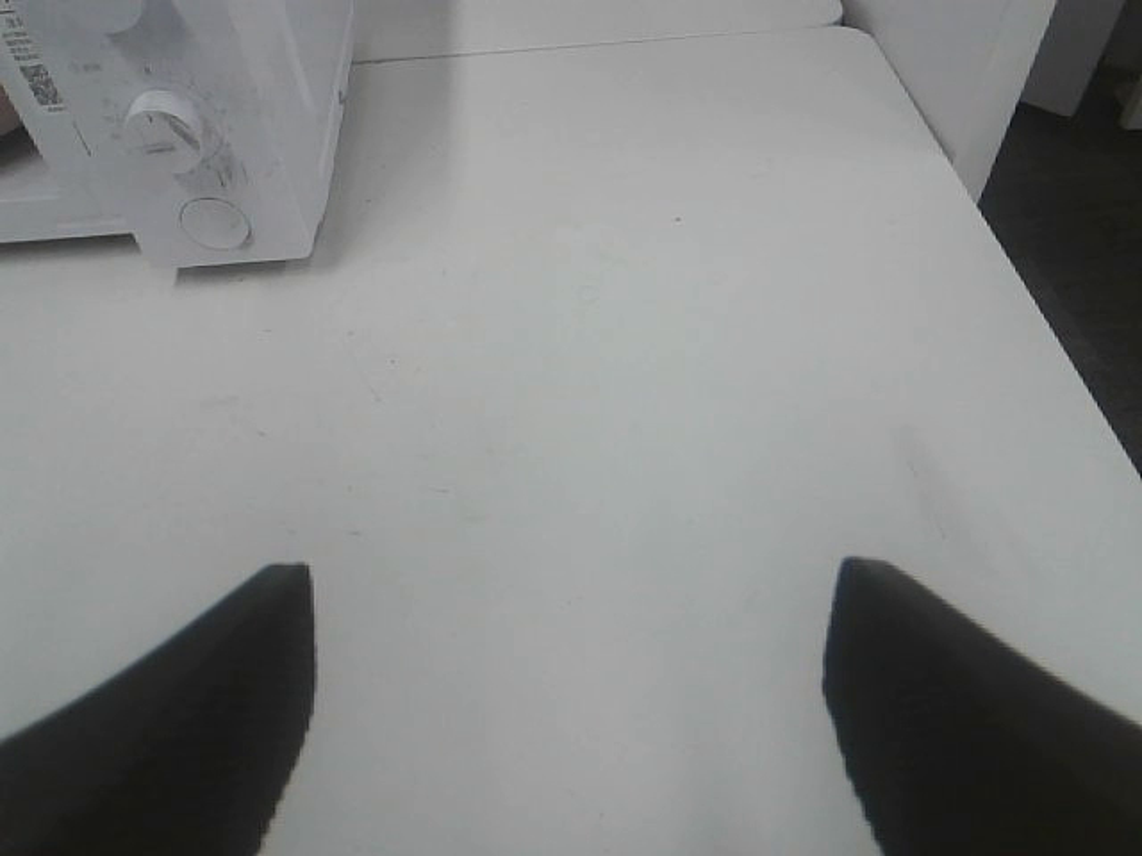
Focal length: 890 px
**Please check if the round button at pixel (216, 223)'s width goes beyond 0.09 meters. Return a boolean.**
False

